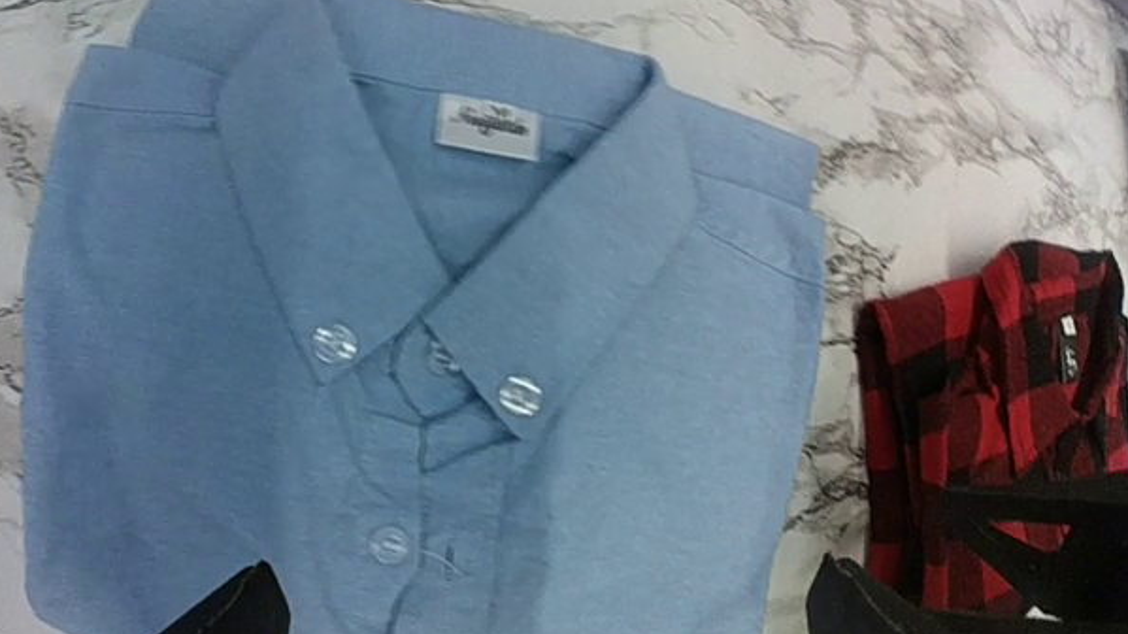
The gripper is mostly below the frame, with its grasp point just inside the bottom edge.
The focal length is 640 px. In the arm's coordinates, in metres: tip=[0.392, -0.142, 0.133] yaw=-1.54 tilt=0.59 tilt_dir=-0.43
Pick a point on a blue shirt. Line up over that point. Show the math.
Blue shirt: at (489, 389)
Spot straight below the gripper: (454, 481)
Offset right in the image ≈ 0.010 m
Offset up in the image ≈ 0.030 m
Image right, in the arm's axes = (cos(yaw), sin(yaw)) = (cos(-1.54), sin(-1.54)) = (0.031, -1.000)
Image up, in the arm's axes = (-sin(yaw), cos(yaw)) = (1.000, 0.031)
Move = offset right * image right + offset up * image up = 0.010 * (0.031, -1.000) + 0.030 * (1.000, 0.031) = (0.030, -0.009) m
Target = tip + move = (0.392, -0.142) + (0.030, -0.009) = (0.422, -0.151) m
Length of the move = sqrt(0.030^2 + (-0.009)^2) = 0.031 m
Lined up before moving (within 0.02 m)? 0.031 >= 0.02, so no
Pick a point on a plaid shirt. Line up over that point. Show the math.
Plaid shirt: at (993, 370)
Spot straight below the gripper: (454, 481)
Offset right in the image ≈ 0.257 m
Offset up in the image ≈ 0.021 m
Image right, in the arm's axes = (cos(yaw), sin(yaw)) = (cos(-1.54), sin(-1.54)) = (0.031, -1.000)
Image up, in the arm's axes = (-sin(yaw), cos(yaw)) = (1.000, 0.031)
Move = offset right * image right + offset up * image up = 0.257 * (0.031, -1.000) + 0.021 * (1.000, 0.031) = (0.029, -0.256) m
Target = tip + move = (0.392, -0.142) + (0.029, -0.256) = (0.421, -0.398) m
Length of the move = sqrt(0.029^2 + (-0.256)^2) = 0.258 m
Lined up before moving (within 0.02 m)? 0.258 >= 0.02, so no
